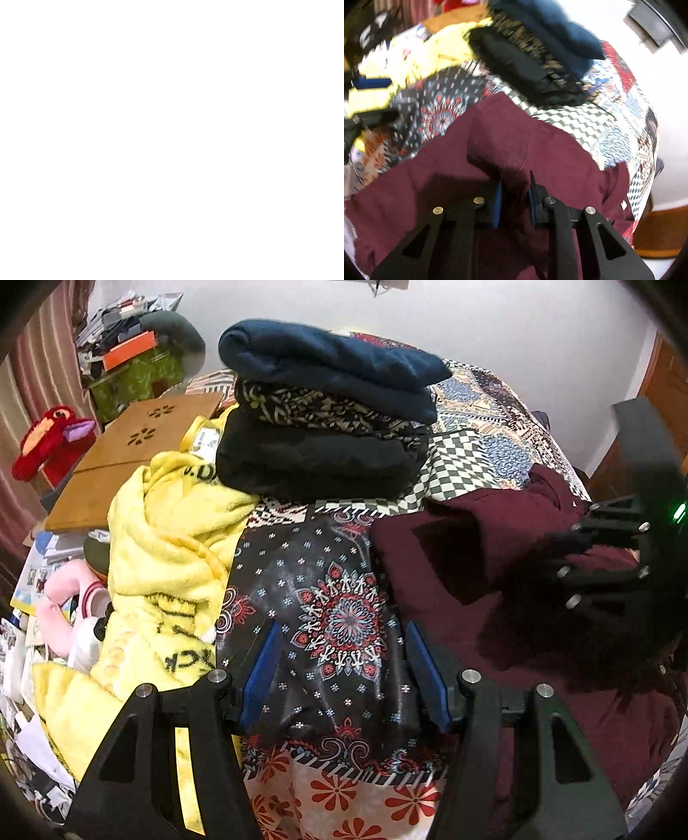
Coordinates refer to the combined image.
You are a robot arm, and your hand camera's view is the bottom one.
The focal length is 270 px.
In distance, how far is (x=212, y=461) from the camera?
0.29m

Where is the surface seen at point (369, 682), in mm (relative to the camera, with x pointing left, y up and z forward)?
(-20, -101, 201)

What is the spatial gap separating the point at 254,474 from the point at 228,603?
0.14 metres

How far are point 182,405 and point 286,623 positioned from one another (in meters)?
0.72

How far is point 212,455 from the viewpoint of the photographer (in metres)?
0.30

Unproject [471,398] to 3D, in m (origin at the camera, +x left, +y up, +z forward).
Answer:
(-0.334, 0.422, 0.545)

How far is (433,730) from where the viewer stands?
0.15 meters

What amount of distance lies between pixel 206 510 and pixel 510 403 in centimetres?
77.9

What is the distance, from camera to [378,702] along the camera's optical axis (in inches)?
7.41

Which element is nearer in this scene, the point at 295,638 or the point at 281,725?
the point at 281,725

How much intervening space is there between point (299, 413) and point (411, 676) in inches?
10.07

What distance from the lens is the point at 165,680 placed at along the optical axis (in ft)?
0.50

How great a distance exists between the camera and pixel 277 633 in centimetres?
10.7

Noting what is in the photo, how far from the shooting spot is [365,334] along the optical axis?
1.768 ft

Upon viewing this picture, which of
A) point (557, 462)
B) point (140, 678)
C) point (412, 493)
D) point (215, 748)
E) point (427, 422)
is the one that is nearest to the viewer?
point (215, 748)

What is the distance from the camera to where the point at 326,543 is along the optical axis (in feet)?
0.85

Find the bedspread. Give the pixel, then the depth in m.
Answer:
(472, 453), 0.362 m

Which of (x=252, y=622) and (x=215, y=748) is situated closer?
(x=215, y=748)
